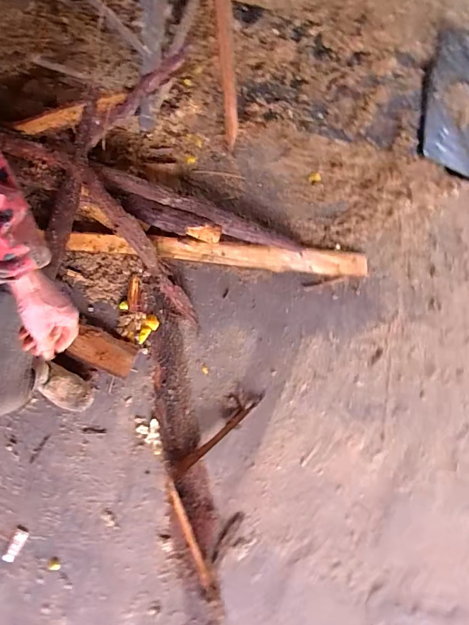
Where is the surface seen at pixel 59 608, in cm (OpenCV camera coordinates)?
(-49.2, 80.2, 109.5)

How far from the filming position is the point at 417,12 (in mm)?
1865

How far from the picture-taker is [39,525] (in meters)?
1.116

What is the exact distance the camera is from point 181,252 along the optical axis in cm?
131.4

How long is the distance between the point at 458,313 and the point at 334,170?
66.1 centimetres

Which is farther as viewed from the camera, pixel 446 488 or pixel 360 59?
pixel 360 59

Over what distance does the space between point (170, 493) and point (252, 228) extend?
34.80 inches

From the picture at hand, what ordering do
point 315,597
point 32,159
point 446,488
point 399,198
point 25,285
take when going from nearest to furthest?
point 25,285 → point 32,159 → point 315,597 → point 446,488 → point 399,198

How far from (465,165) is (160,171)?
1.181 meters

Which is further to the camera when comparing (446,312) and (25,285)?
(446,312)

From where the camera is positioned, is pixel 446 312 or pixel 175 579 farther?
pixel 446 312

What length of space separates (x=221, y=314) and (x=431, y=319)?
2.422 ft

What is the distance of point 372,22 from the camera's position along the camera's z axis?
5.560ft

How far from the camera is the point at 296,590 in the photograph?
128.3 centimetres

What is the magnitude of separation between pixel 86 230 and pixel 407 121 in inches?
54.38

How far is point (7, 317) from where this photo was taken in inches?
27.35

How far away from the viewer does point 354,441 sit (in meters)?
1.392

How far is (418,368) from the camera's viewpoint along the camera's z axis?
1483 millimetres

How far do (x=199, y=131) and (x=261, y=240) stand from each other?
472 millimetres

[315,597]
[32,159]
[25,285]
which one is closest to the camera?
[25,285]

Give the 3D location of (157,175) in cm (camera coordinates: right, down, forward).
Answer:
(-28.1, -49.0, 132.4)

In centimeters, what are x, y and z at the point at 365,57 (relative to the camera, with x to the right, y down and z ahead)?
(51.4, -105.8, 164.7)

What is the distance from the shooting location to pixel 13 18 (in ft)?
4.370
